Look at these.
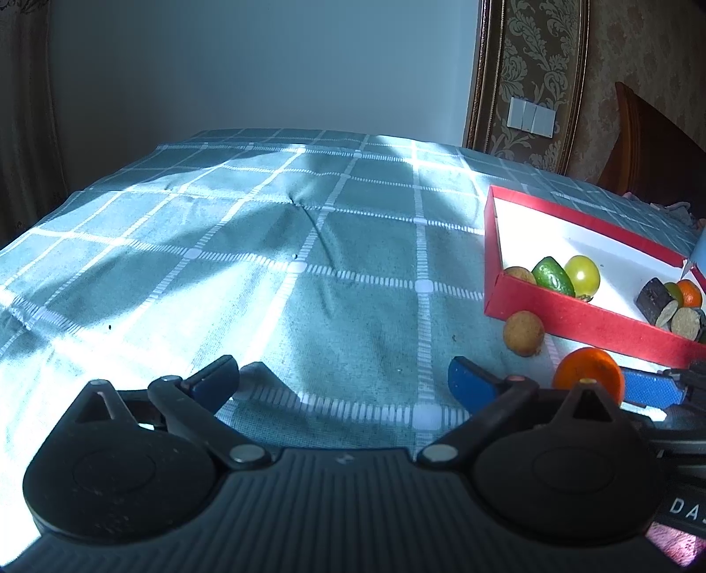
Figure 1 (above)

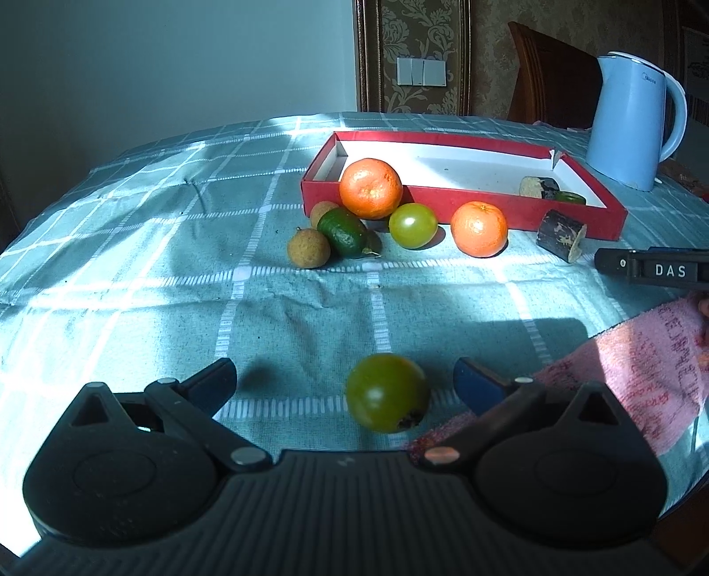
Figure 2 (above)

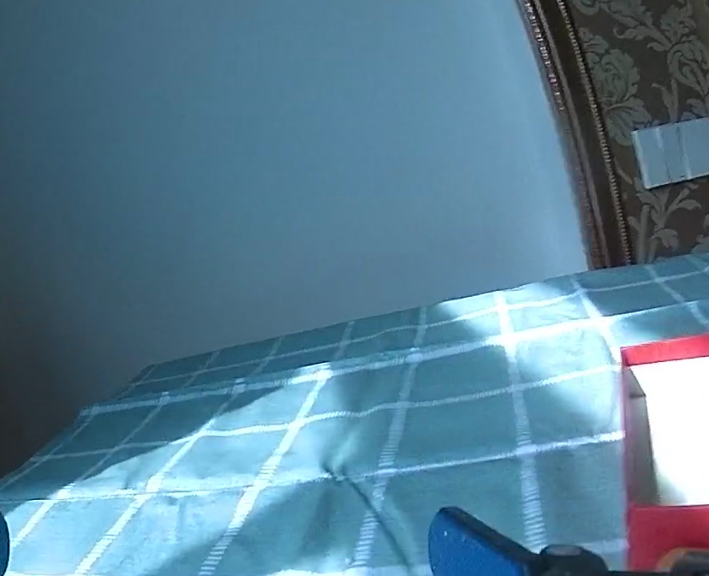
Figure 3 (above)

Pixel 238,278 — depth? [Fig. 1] About 21.8 centimetres.
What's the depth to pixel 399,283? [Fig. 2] About 21.0 centimetres.
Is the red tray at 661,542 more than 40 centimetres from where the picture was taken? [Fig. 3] No.
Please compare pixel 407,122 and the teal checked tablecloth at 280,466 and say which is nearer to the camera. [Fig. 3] The teal checked tablecloth at 280,466.
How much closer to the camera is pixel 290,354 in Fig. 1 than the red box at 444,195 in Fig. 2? 7.9 centimetres.
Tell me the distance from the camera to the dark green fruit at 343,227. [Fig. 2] About 22.2 centimetres.
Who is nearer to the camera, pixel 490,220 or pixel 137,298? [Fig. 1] Pixel 137,298.
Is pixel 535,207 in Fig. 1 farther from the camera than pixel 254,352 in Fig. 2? Yes.
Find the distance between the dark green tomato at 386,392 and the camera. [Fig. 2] About 11.6 centimetres.
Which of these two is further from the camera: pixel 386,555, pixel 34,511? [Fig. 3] Pixel 34,511.
